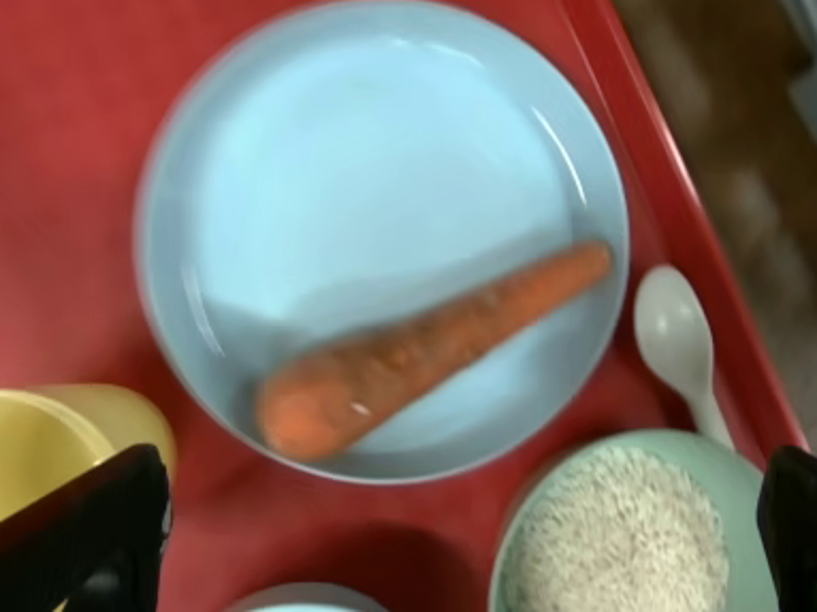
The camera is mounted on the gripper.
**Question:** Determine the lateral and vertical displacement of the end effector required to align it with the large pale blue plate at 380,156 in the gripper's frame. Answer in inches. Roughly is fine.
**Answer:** left 1 in, down 1 in

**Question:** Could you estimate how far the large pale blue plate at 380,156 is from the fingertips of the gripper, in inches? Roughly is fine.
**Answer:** around 8 in

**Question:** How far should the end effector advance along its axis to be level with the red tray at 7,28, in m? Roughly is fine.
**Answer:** around 0.20 m

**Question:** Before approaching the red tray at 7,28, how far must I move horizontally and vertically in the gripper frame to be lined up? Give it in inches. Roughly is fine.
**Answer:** left 7 in, up 1 in

